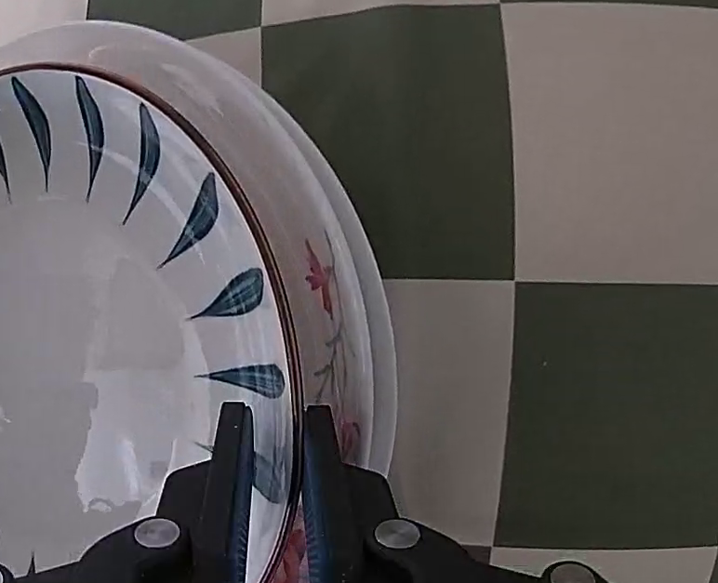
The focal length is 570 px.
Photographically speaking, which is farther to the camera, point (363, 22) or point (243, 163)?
point (363, 22)

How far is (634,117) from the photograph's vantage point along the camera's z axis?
141 millimetres

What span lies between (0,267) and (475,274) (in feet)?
0.480

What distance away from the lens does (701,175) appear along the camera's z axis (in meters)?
0.137

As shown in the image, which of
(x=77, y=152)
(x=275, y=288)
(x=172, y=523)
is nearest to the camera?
(x=172, y=523)

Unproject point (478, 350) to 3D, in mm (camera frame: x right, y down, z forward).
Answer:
(33, 16, 156)

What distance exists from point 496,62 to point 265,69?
0.069 meters

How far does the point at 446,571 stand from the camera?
0.072m

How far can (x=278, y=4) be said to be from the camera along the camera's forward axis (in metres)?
0.162

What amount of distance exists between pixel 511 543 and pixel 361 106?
0.135 m

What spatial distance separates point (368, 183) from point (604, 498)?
0.114 m

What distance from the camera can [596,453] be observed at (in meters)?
0.149

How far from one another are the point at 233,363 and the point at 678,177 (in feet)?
0.425

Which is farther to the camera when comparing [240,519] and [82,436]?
[82,436]

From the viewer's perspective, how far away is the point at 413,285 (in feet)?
0.523

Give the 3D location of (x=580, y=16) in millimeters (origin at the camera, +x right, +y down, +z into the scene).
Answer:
(66, -76, 142)

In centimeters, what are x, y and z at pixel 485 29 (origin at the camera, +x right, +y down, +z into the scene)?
(3.8, -7.3, 14.9)

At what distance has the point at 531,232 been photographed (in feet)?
0.494

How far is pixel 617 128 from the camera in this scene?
0.467ft

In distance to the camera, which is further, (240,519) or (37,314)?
(37,314)

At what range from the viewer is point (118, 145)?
0.137m

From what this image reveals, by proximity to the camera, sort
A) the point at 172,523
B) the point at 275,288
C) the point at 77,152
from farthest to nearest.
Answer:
the point at 77,152 > the point at 275,288 > the point at 172,523

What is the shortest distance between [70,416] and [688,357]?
184 mm
